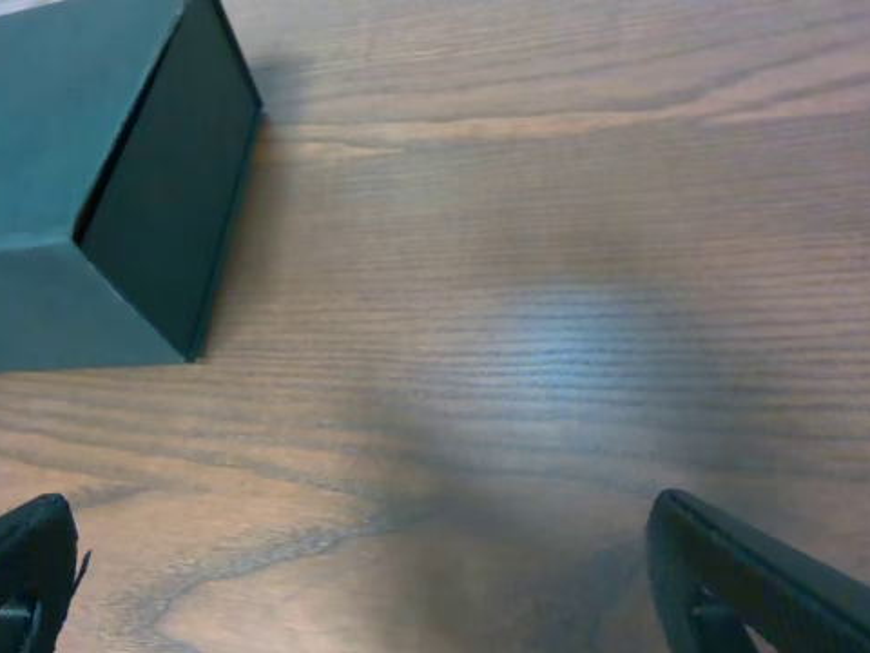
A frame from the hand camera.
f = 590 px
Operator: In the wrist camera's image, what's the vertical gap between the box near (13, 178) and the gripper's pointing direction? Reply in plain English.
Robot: The end-effector-frame vertical offset from the gripper line to the box comes out to 1.2in up.
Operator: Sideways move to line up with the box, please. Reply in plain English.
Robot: The left/right gap between the gripper fingers and the box measures 4.9in to the left.
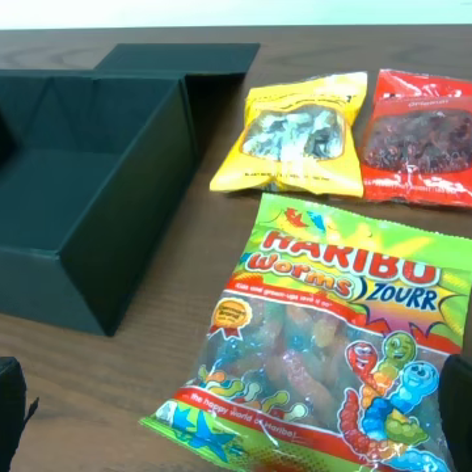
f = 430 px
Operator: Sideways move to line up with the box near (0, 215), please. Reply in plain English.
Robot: The left/right gap between the gripper fingers and the box measures 7.5in to the left.
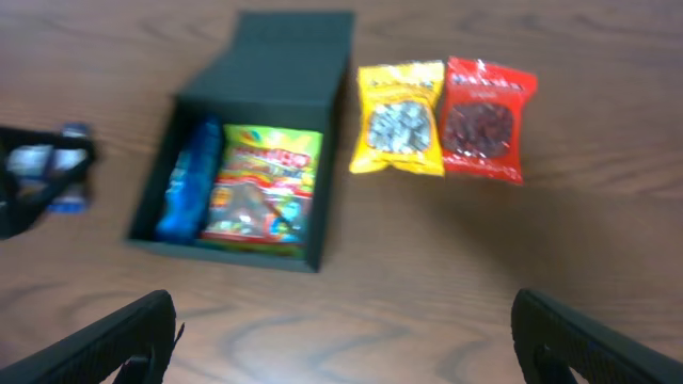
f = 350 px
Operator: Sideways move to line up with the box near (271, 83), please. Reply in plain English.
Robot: The left/right gap between the gripper fingers and the box measures 3.4in to the left.
